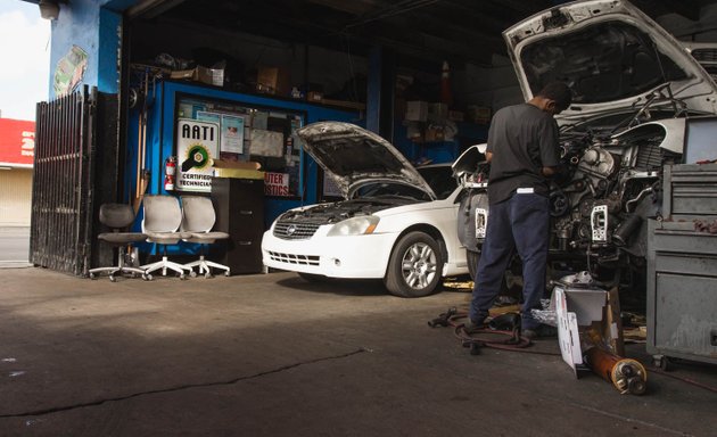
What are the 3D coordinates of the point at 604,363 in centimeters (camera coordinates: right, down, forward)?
(140, 82, 327)

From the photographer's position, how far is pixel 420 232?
6613 millimetres

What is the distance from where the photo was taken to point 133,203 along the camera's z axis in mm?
8383

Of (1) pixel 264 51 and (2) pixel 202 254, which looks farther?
(1) pixel 264 51

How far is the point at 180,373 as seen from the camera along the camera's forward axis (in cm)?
329

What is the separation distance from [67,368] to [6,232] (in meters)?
18.7

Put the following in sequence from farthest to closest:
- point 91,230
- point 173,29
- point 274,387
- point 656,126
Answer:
point 173,29 → point 91,230 → point 656,126 → point 274,387

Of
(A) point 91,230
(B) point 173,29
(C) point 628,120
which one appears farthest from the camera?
(B) point 173,29

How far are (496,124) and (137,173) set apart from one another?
5.82 m

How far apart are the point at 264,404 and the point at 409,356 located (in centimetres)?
127

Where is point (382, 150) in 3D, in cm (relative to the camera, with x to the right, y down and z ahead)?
(29, -79, 673)

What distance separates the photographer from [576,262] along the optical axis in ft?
17.0

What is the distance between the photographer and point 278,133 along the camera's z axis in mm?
9633

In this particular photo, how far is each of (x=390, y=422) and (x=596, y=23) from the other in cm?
380

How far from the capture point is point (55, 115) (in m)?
8.38

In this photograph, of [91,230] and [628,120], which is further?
[91,230]

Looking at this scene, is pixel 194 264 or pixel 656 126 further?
pixel 194 264

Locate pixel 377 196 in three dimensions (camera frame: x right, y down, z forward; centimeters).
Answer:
(25, -29, 760)

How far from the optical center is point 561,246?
188 inches

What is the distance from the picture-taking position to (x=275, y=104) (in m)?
9.53

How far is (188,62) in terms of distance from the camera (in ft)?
28.8

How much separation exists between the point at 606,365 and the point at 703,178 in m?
1.20

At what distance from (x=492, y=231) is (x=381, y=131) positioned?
6.17m
